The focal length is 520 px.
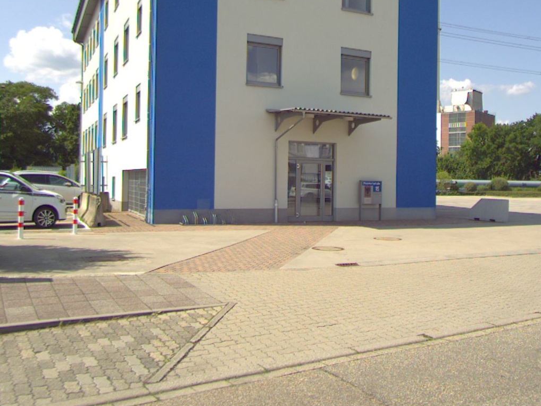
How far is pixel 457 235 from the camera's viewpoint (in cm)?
1360

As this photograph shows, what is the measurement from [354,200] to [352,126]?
2.66 meters

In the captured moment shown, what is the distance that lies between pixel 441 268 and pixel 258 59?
12978 mm

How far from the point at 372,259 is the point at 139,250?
4246mm

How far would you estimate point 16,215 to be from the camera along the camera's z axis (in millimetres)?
14470

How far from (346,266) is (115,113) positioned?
17171 millimetres

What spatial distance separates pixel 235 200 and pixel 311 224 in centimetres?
301

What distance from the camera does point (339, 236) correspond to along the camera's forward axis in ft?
43.3

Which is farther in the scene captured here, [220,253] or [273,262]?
[220,253]

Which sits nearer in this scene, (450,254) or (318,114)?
(450,254)

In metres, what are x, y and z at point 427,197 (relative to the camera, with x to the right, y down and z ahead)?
(6.37, -0.23, 21.08)

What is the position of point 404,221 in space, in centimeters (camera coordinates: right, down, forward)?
(453, 58, 1764)

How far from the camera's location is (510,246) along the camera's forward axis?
11.9 meters

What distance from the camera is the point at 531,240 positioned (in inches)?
500

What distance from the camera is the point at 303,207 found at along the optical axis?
20.9 m

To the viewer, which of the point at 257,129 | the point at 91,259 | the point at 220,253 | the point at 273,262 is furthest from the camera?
the point at 257,129

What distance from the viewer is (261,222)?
638 inches

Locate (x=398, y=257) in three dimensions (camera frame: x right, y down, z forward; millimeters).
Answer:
(2458, 991, 10109)

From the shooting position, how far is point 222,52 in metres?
17.2

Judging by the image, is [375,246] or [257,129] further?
[257,129]

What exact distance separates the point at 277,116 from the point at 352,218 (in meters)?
4.25

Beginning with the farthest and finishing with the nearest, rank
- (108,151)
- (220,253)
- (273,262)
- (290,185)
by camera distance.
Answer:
(108,151) > (290,185) > (220,253) > (273,262)

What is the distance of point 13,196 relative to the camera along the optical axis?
1430cm
